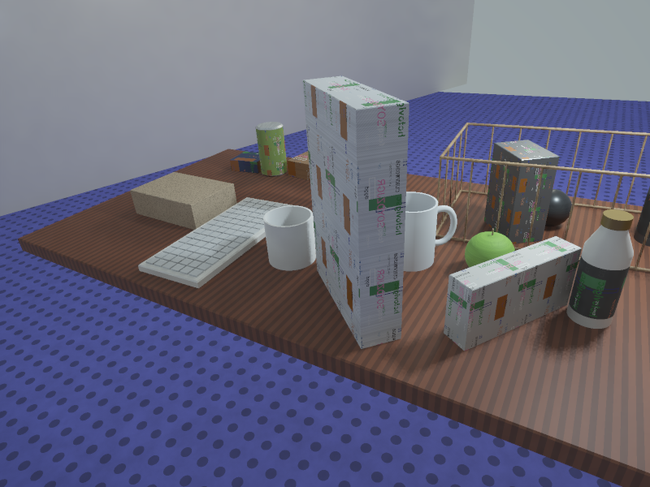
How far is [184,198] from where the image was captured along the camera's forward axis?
868 mm

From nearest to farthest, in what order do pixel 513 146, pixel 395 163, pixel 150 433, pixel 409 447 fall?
1. pixel 395 163
2. pixel 513 146
3. pixel 409 447
4. pixel 150 433

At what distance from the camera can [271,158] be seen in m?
1.077

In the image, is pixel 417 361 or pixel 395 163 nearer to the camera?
pixel 395 163

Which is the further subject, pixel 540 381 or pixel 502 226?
pixel 502 226

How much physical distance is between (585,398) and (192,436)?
1.063m

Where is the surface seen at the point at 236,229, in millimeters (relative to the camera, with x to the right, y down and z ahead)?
(-165, -26, 822)

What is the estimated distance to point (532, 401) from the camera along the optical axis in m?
0.467

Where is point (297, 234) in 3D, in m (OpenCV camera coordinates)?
(-0.042, -0.013, 0.690)

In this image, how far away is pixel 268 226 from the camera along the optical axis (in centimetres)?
69.4

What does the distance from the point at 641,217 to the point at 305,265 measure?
0.553 meters

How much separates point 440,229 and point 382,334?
0.330 meters

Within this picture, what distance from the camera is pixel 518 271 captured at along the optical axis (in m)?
0.520

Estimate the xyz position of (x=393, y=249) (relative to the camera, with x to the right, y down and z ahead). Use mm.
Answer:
(76, 7, 494)

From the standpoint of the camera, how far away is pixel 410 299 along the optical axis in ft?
2.074

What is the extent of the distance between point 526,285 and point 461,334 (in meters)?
0.099

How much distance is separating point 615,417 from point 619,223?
208 millimetres

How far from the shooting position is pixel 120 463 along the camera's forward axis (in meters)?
1.168

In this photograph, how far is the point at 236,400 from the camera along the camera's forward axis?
1.332 metres

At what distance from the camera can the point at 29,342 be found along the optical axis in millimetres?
1624

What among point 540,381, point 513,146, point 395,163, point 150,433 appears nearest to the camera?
point 395,163

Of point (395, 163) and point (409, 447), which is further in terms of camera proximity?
point (409, 447)

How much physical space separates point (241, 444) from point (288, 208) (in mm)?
770
